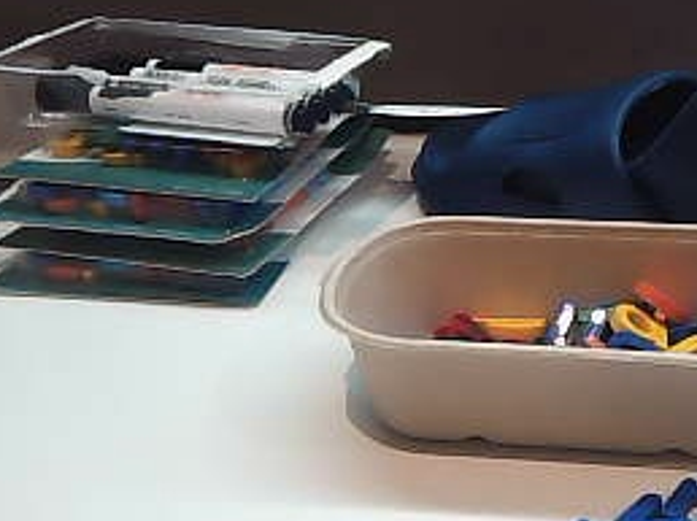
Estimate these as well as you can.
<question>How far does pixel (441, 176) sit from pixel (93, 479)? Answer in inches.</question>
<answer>9.9</answer>
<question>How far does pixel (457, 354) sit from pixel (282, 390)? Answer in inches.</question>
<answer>4.1</answer>
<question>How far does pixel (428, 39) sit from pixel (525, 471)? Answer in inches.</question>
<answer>14.3</answer>
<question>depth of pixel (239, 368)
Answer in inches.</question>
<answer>19.9</answer>
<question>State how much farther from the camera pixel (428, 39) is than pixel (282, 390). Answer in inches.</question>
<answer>9.3</answer>
